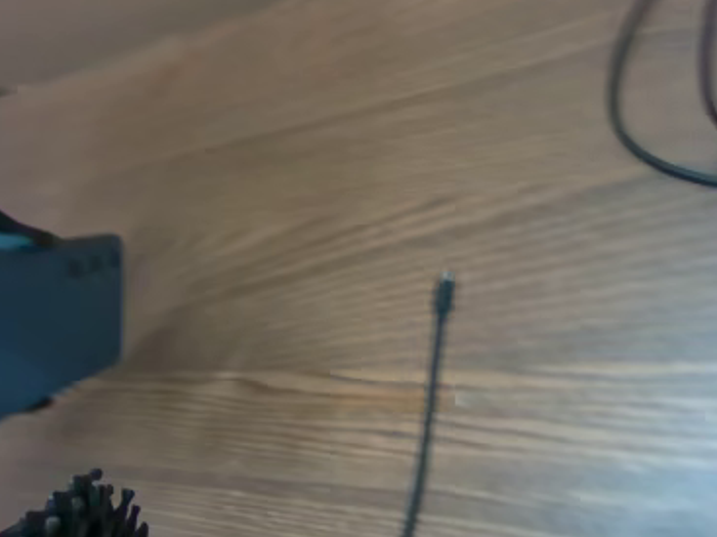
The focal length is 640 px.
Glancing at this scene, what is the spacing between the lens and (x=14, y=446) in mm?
591

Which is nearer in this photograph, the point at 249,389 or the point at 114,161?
the point at 249,389

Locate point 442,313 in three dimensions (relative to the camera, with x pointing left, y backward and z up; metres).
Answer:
(-0.054, -0.399, -0.029)

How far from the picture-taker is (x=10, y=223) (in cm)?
33.2

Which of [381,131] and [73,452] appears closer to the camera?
[381,131]

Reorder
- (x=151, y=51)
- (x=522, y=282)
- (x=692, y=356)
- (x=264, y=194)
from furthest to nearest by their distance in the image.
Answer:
(x=151, y=51)
(x=264, y=194)
(x=522, y=282)
(x=692, y=356)

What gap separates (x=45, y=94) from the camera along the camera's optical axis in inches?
33.07

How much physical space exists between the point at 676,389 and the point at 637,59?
0.217 m

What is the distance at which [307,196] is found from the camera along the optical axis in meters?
0.511

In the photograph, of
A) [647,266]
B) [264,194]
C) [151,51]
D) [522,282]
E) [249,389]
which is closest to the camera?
[647,266]

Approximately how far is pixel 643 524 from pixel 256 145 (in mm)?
428

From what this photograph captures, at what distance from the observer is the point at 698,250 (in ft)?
1.063

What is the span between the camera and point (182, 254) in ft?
1.858

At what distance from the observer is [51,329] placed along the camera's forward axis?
33.0cm

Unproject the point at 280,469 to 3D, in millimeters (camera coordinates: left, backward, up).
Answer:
(50, -422, -132)

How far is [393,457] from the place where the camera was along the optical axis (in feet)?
1.242

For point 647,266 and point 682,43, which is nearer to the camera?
point 647,266

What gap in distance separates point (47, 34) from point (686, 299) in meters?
0.783

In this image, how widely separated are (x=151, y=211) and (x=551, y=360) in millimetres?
414

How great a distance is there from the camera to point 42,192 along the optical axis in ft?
2.454

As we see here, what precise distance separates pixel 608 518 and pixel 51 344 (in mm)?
288

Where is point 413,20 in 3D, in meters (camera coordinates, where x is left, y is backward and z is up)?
(-0.047, -0.526, 0.204)

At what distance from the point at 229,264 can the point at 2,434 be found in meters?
0.272
